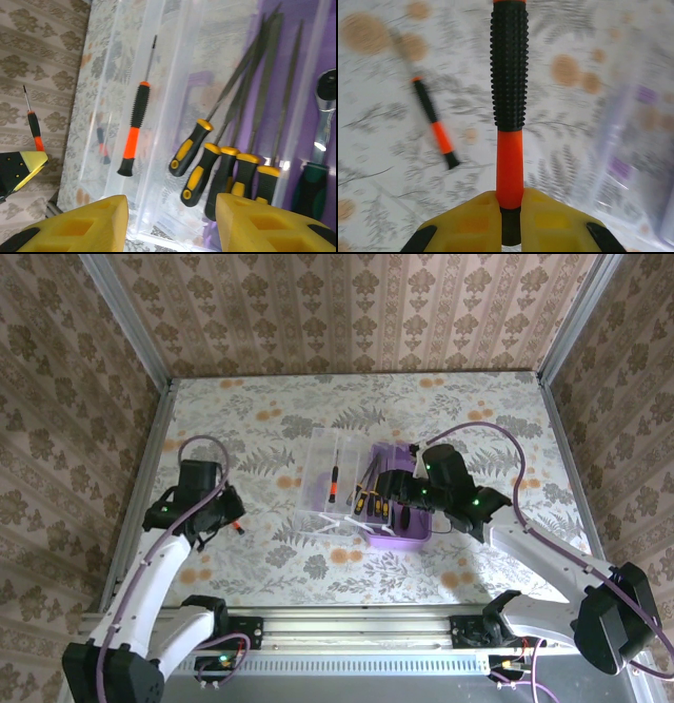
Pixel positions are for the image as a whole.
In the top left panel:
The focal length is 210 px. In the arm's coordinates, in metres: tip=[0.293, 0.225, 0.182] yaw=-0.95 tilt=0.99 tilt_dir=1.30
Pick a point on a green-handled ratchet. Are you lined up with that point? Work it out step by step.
Green-handled ratchet: pixel (315, 179)
Spot straight below the gripper: (248, 194)
Offset right in the picture ≈ 0.031 m
Offset up in the picture ≈ 0.010 m
Picture right, in the arm's axes = (cos(yaw), sin(yaw)) = (cos(-0.95), sin(-0.95)) = (0.582, -0.813)
Picture up, in the arm's axes = (-sin(yaw), cos(yaw)) = (0.813, 0.582)
Move = offset right × picture right + offset up × picture up = 0.031 × (0.582, -0.813) + 0.010 × (0.813, 0.582) = (0.026, -0.019) m
New position = tip + move = (0.293, 0.225) + (0.026, -0.019) = (0.319, 0.206) m
Distance to move = √(0.026² + (-0.019)²) = 0.032 m
Lined up (within 0.02 m)? 0.032 ≥ 0.02, so no
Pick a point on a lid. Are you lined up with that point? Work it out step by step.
Lid: pixel (173, 79)
Spot straight below the gripper: (248, 194)
Offset right in the picture ≈ -0.030 m
Offset up in the picture ≈ 0.088 m
Picture right, in the arm's axes = (cos(yaw), sin(yaw)) = (cos(-0.95), sin(-0.95)) = (0.582, -0.813)
Picture up, in the arm's axes = (-sin(yaw), cos(yaw)) = (0.813, 0.582)
Move = offset right × picture right + offset up × picture up = -0.030 × (0.582, -0.813) + 0.088 × (0.813, 0.582) = (0.054, 0.076) m
New position = tip + move = (0.293, 0.225) + (0.054, 0.076) = (0.347, 0.301) m
Distance to move = √(0.054² + 0.076²) = 0.093 m
Lined up (within 0.02 m)? 0.093 ≥ 0.02, so no
